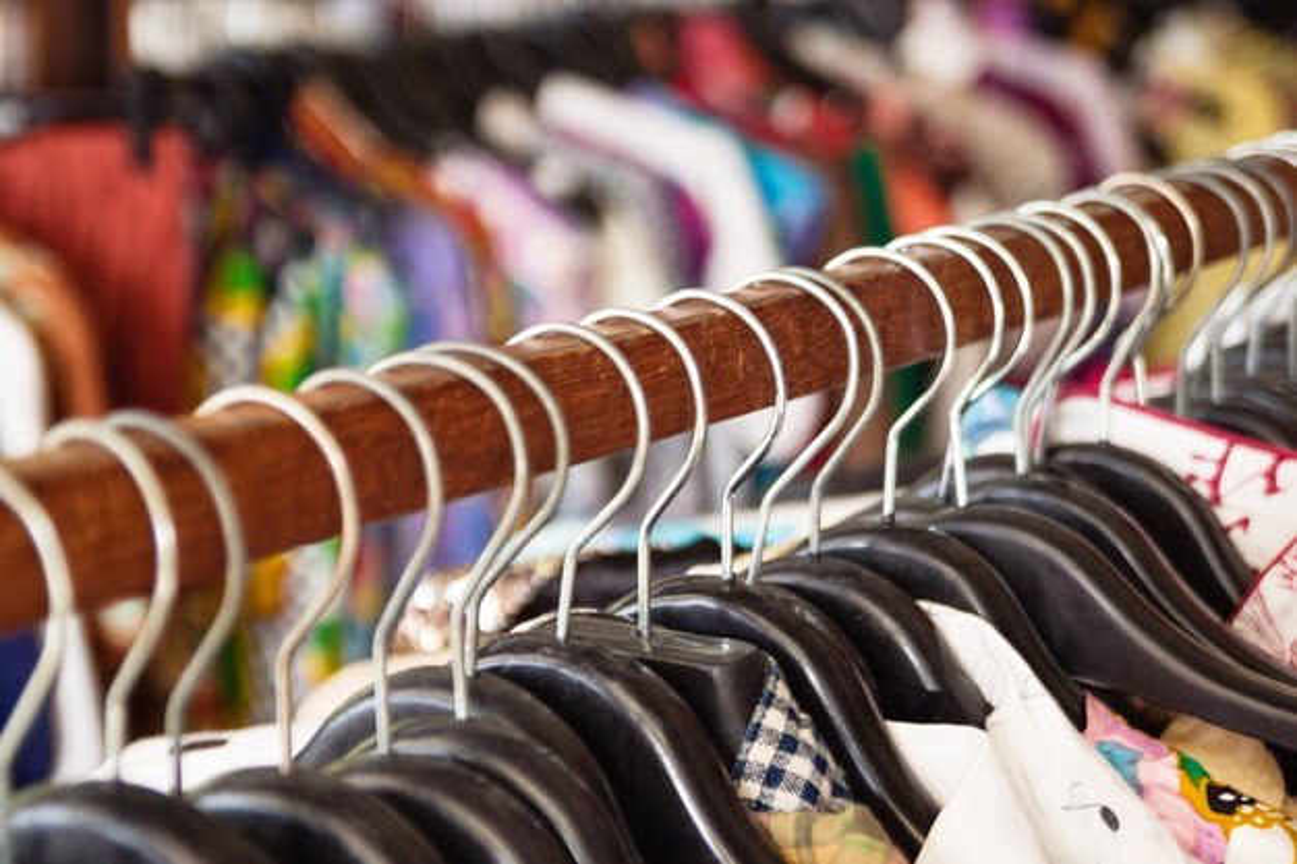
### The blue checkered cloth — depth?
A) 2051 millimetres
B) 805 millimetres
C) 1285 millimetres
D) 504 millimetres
B

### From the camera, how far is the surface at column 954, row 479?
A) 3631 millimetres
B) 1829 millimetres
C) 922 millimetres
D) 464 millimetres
C

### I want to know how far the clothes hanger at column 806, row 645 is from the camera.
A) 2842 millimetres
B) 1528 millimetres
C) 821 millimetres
C

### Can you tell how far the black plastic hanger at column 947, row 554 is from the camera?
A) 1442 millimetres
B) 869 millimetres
B

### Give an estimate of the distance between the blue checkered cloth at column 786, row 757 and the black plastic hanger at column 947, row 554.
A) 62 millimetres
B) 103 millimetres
B

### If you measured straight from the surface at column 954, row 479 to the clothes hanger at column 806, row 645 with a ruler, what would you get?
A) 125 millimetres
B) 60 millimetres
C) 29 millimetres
A

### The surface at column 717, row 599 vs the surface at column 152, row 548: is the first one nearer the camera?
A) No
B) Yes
A

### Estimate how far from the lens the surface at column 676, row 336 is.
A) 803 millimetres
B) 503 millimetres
A

